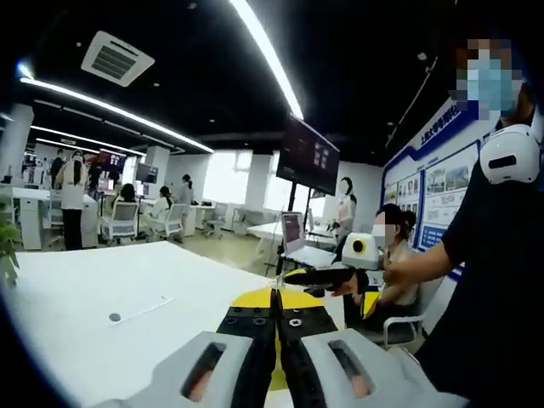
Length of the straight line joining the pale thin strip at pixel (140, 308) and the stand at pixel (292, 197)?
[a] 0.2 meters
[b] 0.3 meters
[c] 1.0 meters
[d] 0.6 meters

c

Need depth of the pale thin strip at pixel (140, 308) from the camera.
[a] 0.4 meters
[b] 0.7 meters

a

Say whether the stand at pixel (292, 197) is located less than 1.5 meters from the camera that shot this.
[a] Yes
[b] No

a

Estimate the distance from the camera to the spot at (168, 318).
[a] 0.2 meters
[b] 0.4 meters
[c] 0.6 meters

b

